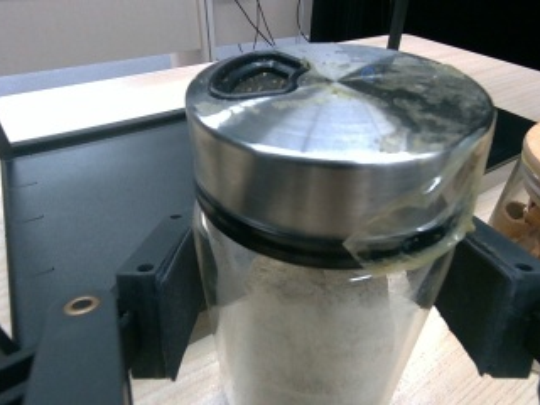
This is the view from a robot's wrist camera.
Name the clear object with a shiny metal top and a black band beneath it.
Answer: A glass jar
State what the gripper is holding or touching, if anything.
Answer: The gripper's black jaws are on either side of a clear jar with a metal lid, and appear to be gripping it.
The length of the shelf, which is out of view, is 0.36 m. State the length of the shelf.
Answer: 0.36 m
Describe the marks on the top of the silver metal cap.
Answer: The shiny metal top has dull, blotchy stains and smudges on it.
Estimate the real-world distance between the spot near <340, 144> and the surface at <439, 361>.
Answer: It's about 0.130m.
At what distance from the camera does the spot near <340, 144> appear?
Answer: Maybe 0.050m.
